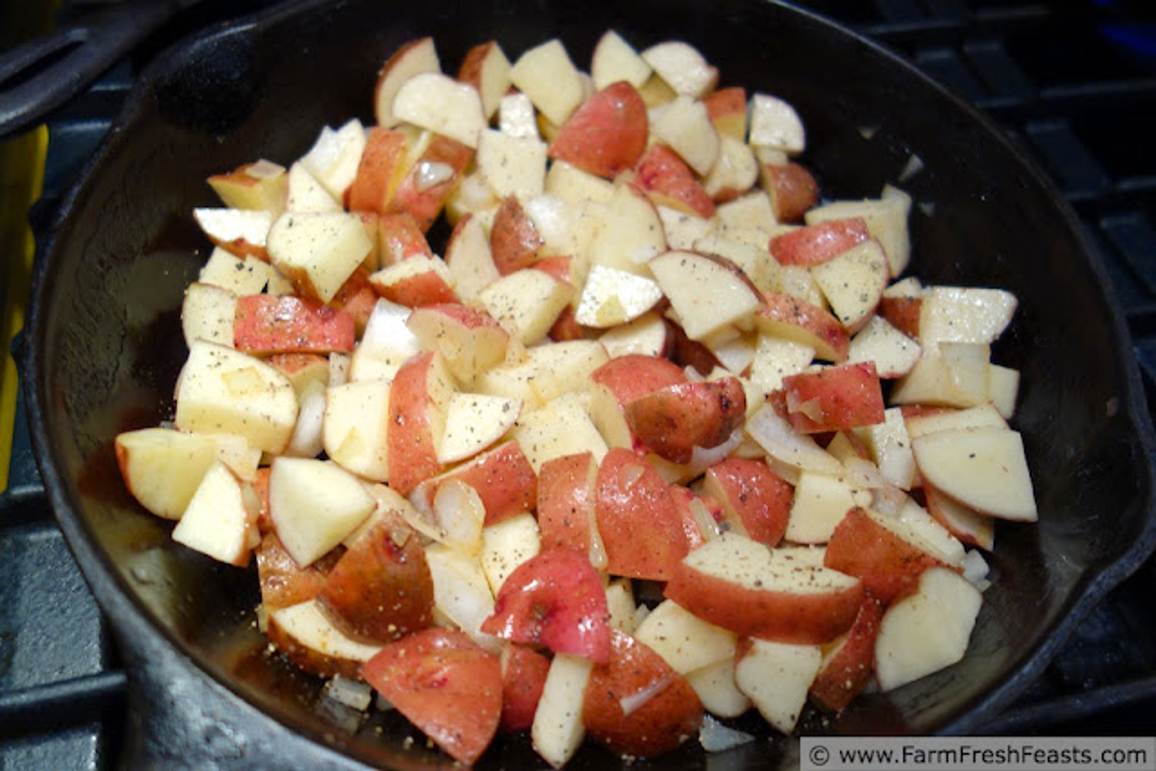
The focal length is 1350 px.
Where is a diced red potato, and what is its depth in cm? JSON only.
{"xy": [764, 593], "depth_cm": 33.1}
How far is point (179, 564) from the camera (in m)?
0.352
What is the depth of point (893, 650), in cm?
35.0
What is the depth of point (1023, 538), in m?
0.376
